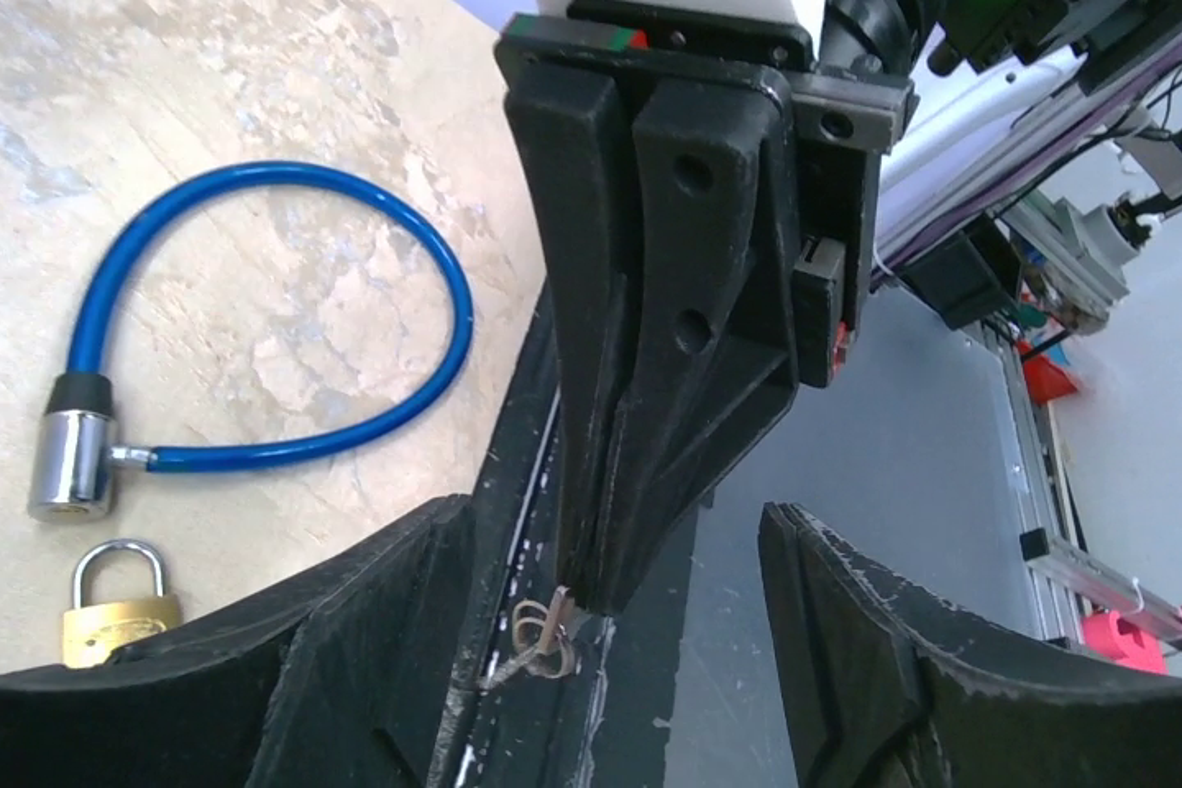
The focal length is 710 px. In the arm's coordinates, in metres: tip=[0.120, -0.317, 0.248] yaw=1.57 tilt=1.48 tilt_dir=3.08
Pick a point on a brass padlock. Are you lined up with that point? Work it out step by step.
Brass padlock: pixel (109, 624)
Spot straight below the gripper: (569, 551)
Gap right in the image ≈ -0.097 m
Gap up in the image ≈ 0.020 m (measured parallel to the ground, though from here the point appears below the landing spot)
Image right, in the arm's axes = (cos(yaw), sin(yaw)) = (cos(1.57), sin(1.57)) = (0.001, 1.000)
Image up, in the arm's axes = (-sin(yaw), cos(yaw)) = (-1.000, 0.001)
Move = gap right × image right + gap up × image up = -0.097 × (0.001, 1.000) + 0.020 × (-1.000, 0.001) = (-0.020, -0.097) m
Goal = tip + move = (0.120, -0.317) + (-0.020, -0.097) = (0.100, -0.414) m
Length of the move = √((-0.020)² + (-0.097)²) = 0.099 m
Lined up (within 0.02 m)? 0.099 ≥ 0.02, so no
